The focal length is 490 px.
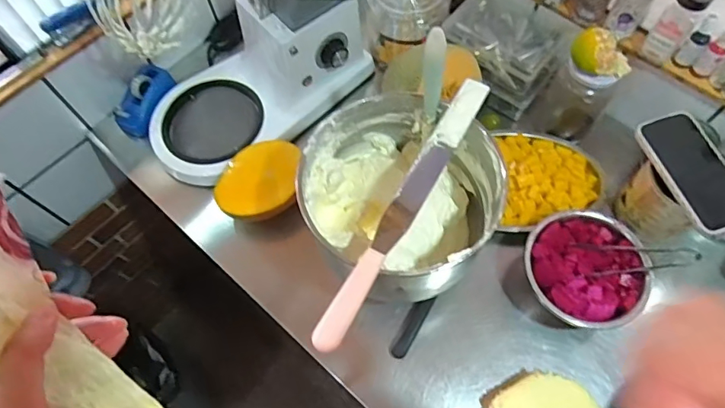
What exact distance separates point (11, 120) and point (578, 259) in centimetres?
88.3

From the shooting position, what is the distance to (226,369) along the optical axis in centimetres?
139.8

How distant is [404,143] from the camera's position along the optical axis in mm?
665

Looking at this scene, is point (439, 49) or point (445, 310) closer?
point (439, 49)

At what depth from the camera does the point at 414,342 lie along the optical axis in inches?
26.18

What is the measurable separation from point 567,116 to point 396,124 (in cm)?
33.0

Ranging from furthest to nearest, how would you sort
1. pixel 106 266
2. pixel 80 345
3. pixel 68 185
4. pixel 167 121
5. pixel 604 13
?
pixel 106 266 > pixel 68 185 > pixel 167 121 > pixel 604 13 > pixel 80 345

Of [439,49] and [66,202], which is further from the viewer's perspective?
[66,202]

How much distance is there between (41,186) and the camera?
34.30 inches

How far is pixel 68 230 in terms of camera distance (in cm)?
94.7

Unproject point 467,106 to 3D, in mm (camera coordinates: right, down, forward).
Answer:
(121, -112, 566)

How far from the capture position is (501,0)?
2.623 ft

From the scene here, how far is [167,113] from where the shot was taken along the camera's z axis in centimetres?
80.7

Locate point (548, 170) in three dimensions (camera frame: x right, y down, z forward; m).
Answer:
(0.276, -0.049, 0.727)

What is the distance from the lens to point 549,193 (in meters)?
0.714

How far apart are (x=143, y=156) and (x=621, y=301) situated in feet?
2.628

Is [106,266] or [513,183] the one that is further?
[106,266]

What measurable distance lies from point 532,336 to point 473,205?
7.92 inches

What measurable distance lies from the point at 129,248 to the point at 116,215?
0.130 metres

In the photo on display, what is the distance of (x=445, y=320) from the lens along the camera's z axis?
0.675 m

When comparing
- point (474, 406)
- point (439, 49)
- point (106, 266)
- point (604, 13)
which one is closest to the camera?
point (439, 49)

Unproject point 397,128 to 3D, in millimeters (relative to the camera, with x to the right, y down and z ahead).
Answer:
(46, -101, 650)

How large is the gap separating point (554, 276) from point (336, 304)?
31.1cm
